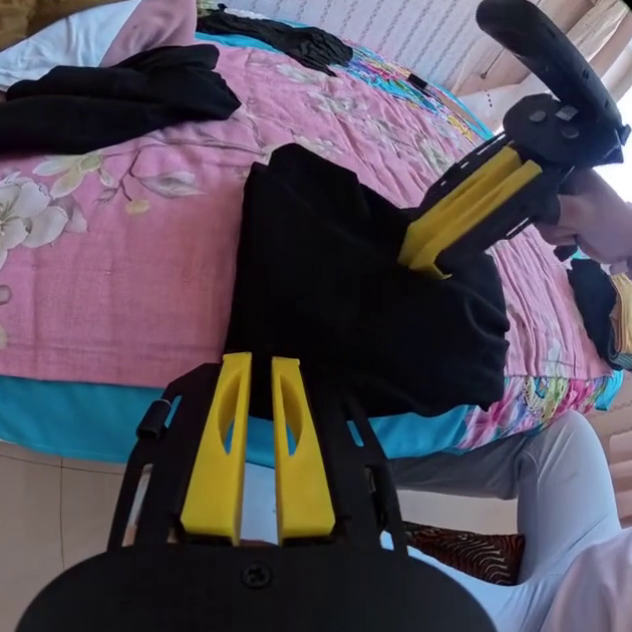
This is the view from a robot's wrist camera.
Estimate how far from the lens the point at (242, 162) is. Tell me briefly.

The point at (242, 162) is at a depth of 27.7 centimeters.

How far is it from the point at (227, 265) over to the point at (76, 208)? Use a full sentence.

The Euclidean distance from the point at (227, 265) to the point at (76, 208) measures 14.6 centimeters.

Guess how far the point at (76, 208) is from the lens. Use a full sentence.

From the lens, the point at (76, 208) is about 17.6 centimeters away.

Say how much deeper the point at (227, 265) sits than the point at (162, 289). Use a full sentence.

Seen from the camera, the point at (227, 265) lies further off than the point at (162, 289) by about 3.2 centimeters.

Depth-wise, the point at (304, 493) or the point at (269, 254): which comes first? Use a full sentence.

Of the point at (304, 493) and the point at (269, 254), the lower depth value goes to the point at (304, 493).

